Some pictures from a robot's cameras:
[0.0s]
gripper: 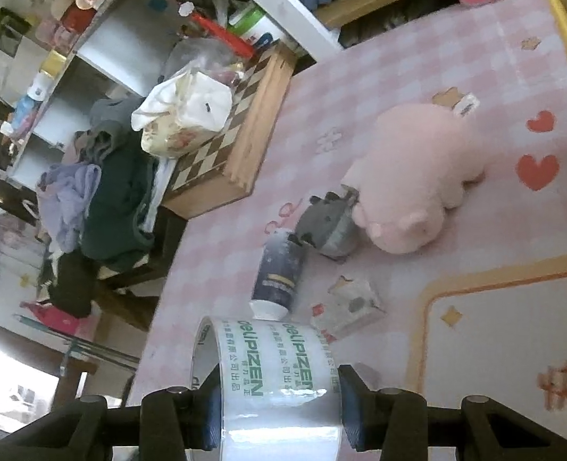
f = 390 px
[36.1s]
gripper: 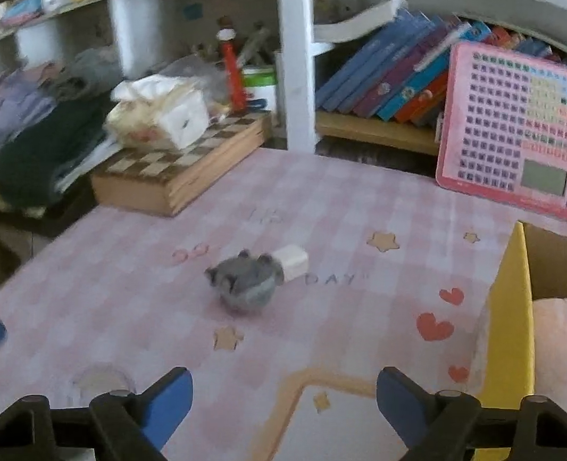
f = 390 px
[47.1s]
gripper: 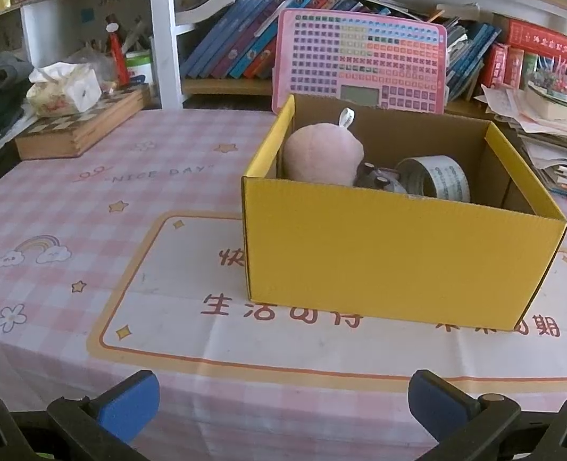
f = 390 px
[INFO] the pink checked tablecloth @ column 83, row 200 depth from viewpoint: 0.480 m.
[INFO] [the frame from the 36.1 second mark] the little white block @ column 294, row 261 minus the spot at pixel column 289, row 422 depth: 0.114 m.
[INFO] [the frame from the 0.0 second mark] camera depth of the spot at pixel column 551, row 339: 0.183 m.
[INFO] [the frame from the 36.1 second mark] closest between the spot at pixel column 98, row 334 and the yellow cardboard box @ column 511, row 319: The yellow cardboard box @ column 511, row 319.
